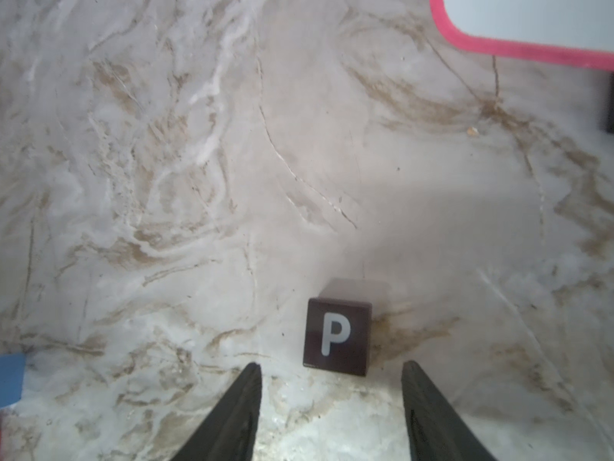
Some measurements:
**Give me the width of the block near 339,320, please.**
3.0 centimetres.

